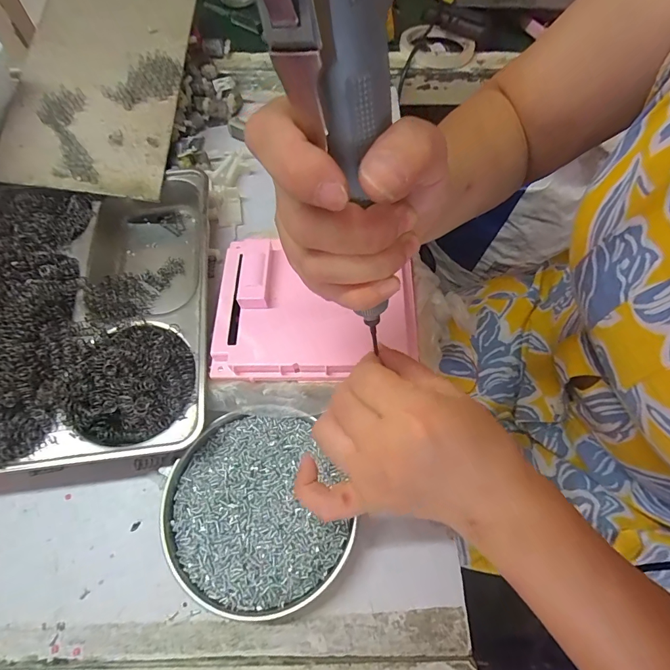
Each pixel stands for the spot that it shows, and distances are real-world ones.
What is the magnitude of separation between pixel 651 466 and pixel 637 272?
0.550ft

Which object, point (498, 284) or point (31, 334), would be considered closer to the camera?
point (31, 334)

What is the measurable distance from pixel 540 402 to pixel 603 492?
0.305ft

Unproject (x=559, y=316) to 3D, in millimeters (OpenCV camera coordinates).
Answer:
(208, -17, 365)

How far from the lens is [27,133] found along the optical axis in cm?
37.9

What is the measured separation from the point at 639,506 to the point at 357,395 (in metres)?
0.303

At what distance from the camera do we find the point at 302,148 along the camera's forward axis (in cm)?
13.4

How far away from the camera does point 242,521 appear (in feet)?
0.903

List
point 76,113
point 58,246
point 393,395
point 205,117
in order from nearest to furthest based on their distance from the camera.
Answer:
point 393,395
point 58,246
point 76,113
point 205,117

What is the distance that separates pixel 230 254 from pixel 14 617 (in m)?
0.298

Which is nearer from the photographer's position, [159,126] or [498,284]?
[159,126]

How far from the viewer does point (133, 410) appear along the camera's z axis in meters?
0.284

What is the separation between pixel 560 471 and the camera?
0.382 m

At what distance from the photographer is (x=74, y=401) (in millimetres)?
287

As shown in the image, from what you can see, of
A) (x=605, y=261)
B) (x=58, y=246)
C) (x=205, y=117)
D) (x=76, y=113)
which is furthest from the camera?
(x=205, y=117)

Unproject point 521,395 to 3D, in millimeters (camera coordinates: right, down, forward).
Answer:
(195, 63, 411)

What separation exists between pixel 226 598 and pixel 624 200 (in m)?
0.347

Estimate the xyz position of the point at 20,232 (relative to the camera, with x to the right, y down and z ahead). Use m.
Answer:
(-0.282, -0.092, 0.353)

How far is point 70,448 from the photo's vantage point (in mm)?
283

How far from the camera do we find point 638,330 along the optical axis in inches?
8.87

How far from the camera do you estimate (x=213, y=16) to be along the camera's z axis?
0.607 metres

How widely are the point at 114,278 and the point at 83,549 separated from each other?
9.08 inches
